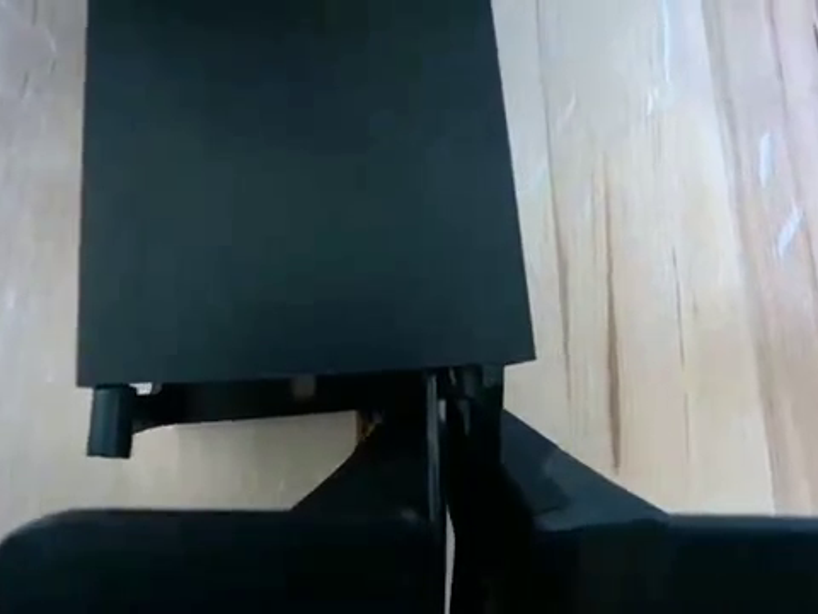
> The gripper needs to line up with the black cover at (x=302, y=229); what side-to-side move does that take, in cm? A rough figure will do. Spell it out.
two centimetres left
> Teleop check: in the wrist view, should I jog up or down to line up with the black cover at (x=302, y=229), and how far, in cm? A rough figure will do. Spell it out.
four centimetres up
